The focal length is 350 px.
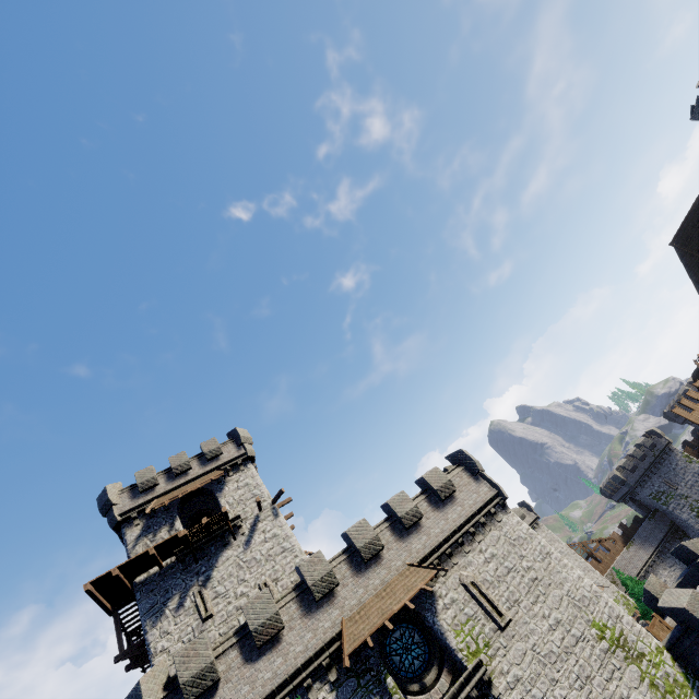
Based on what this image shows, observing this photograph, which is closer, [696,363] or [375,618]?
[375,618]

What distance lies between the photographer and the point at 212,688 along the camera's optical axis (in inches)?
565

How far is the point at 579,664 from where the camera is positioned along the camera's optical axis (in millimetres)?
15750

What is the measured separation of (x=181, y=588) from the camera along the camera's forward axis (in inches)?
874

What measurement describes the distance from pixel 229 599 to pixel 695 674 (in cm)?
2386

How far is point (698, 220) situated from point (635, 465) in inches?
1590

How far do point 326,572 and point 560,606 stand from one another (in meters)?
11.9

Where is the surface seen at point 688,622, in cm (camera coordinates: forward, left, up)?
(1619, -1571, -1262)

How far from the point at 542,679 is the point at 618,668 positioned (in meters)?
3.68

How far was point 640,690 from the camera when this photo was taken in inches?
595

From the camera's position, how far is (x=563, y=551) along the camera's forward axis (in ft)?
168

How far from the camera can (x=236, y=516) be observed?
1006 inches

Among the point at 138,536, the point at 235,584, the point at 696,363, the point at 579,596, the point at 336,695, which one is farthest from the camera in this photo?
the point at 696,363

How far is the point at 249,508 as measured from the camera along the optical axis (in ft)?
87.3

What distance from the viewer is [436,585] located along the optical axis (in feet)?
59.3

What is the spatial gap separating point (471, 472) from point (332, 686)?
1356cm

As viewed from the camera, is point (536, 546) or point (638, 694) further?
point (536, 546)

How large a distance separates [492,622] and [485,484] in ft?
24.4

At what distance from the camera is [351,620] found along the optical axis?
1625 centimetres

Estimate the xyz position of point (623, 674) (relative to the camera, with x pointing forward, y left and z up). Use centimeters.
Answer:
(1554, -1216, -1445)

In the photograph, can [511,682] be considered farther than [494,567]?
No

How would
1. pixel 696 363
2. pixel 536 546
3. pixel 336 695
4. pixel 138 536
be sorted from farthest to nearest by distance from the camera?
1. pixel 696 363
2. pixel 138 536
3. pixel 536 546
4. pixel 336 695

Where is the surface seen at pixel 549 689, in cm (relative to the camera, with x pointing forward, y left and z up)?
(1503, -862, -1463)
